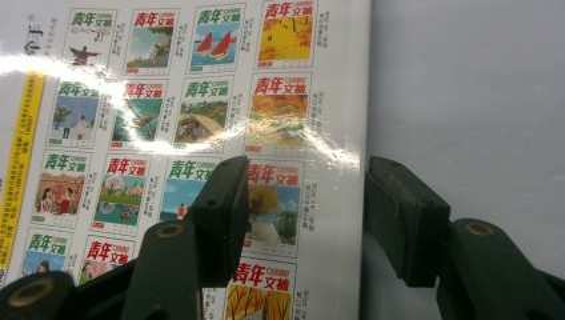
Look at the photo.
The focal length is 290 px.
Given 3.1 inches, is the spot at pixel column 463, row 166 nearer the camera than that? No.
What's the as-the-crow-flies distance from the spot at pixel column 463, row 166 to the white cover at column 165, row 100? 4.9 inches.
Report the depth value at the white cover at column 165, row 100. 5.2 inches.
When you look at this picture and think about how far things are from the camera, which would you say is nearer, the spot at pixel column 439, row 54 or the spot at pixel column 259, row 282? The spot at pixel column 259, row 282.
